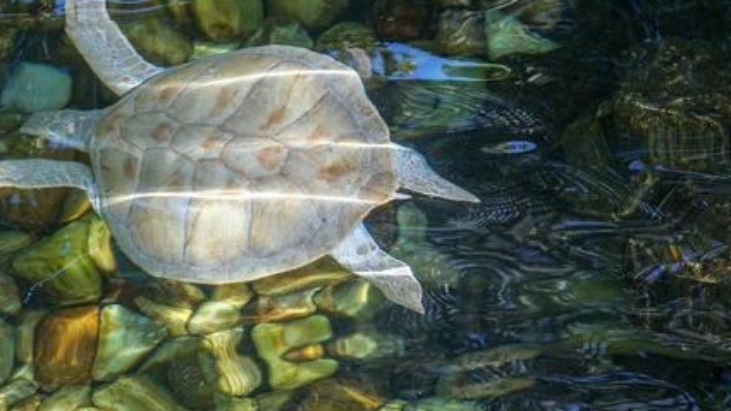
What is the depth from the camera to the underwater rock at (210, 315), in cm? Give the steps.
Edge pixels: (189, 318), (240, 318)
Physical size across the line of sight ≈ 25.5 cm
Size in pixels = 240 - 189 = 51 px
Focal length ≈ 650 px
Distance from the camera = focal length · physical size / size in pixels = 650 · 25.5 / 51 = 325.0 cm
